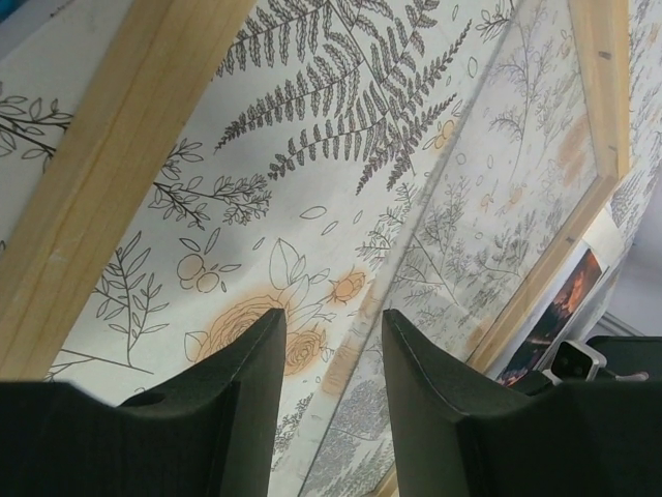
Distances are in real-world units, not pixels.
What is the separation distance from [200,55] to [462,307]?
10.80 inches

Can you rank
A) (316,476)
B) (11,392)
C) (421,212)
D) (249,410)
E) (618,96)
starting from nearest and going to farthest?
(11,392) < (249,410) < (421,212) < (618,96) < (316,476)

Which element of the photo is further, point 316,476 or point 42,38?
point 316,476

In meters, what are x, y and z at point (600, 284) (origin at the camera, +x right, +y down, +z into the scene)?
(0.444, 0.059, 0.715)

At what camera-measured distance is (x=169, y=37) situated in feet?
0.33

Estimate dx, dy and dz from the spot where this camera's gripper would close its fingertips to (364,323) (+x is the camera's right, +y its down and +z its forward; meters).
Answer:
(0.016, 0.020, 0.091)

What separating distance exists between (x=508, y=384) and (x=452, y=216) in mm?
470

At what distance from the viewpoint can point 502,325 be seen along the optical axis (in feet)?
1.38

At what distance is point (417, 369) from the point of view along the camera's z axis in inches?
3.47

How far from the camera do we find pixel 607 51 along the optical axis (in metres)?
0.23

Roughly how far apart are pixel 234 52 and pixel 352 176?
2.69 inches

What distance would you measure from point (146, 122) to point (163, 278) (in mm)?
50

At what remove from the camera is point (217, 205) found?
136 millimetres

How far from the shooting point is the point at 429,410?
7.1 centimetres

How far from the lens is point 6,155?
9.4 cm

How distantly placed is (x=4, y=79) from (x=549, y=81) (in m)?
0.24

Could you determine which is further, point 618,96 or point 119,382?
point 618,96

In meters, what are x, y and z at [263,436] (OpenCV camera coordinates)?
(-0.015, 0.041, 0.097)

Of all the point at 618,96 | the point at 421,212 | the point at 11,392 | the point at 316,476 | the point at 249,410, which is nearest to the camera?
the point at 11,392

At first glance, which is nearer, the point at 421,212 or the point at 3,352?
the point at 3,352

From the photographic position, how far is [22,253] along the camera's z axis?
0.10 m

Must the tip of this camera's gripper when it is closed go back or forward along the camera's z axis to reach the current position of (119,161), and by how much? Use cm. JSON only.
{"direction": "back", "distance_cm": 4.2}

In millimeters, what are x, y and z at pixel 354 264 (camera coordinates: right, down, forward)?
(11, 7, 203)

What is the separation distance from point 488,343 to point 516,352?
14.2cm

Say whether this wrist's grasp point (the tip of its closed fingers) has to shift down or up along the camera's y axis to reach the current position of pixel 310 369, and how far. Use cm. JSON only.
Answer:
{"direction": "down", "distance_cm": 4.1}

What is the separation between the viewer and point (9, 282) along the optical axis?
0.346 ft

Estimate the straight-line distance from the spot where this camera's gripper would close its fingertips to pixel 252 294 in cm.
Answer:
3.7
